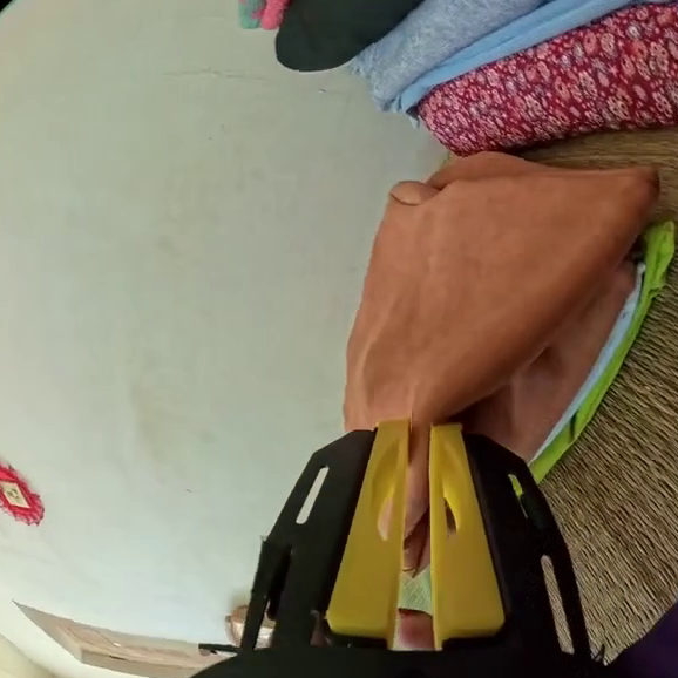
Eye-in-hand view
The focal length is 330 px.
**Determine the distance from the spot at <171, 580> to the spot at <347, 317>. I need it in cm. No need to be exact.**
around 116cm

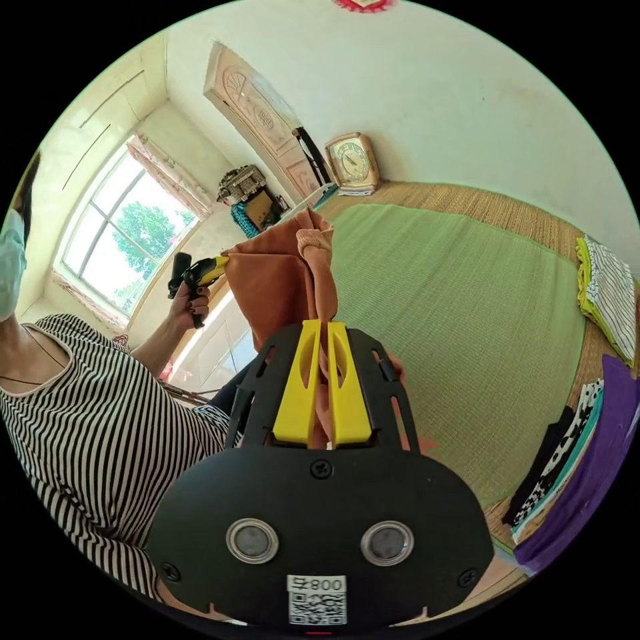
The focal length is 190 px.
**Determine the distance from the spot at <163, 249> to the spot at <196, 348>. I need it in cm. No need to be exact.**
around 178cm

